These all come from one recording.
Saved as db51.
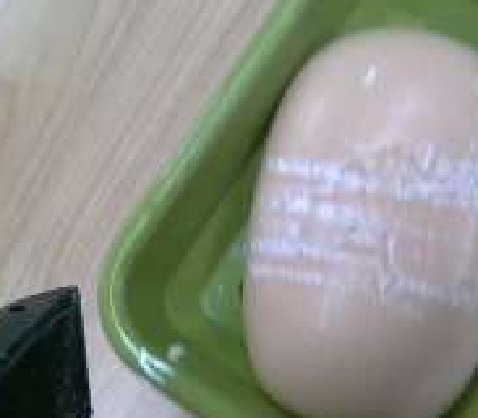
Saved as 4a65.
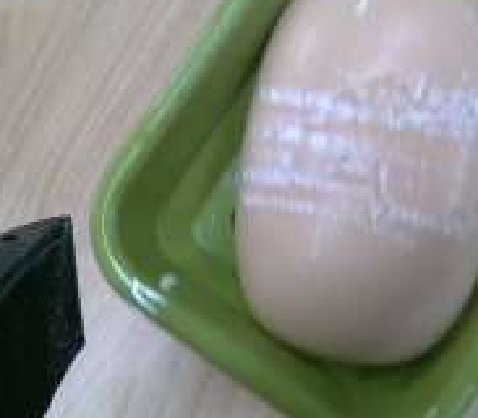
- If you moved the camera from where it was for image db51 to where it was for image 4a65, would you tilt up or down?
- down
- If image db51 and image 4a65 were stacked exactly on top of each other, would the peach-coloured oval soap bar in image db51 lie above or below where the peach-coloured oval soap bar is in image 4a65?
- below
